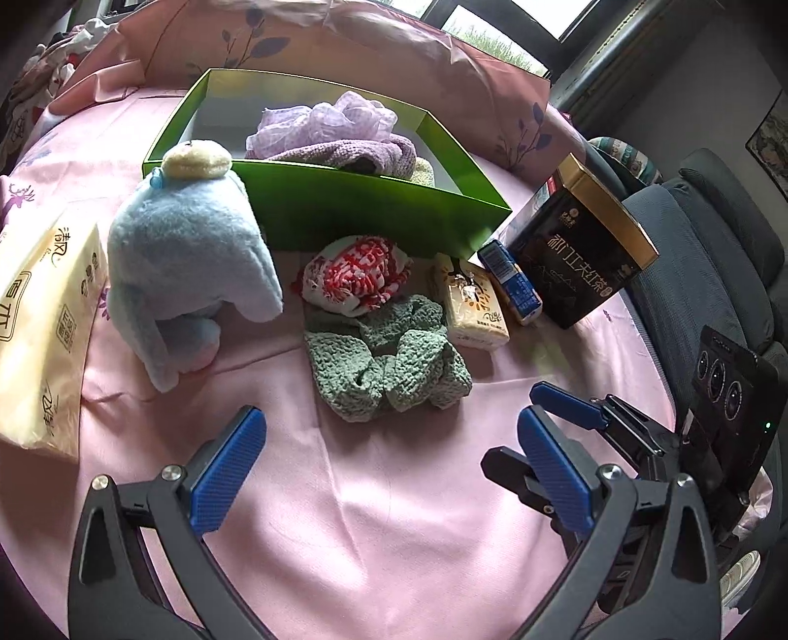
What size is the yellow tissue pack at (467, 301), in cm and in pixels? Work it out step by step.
Actual size ≈ 7.5 cm
Opposite edges: (454, 258), (482, 349)
Size in pixels = √((482 - 454)² + (349 - 258)²) = 95 px
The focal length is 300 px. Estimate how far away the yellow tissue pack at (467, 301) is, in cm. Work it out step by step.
Depth = focal length × actual size / size in pixels = 300 × 7.5 / 95 = 23.7 cm
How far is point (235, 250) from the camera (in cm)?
9.0
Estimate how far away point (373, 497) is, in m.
0.134
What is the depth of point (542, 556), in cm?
14.4
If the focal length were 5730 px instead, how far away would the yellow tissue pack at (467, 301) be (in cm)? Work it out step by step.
Depth = focal length × actual size / size in pixels = 5730 × 7.5 / 95 = 452.4 cm
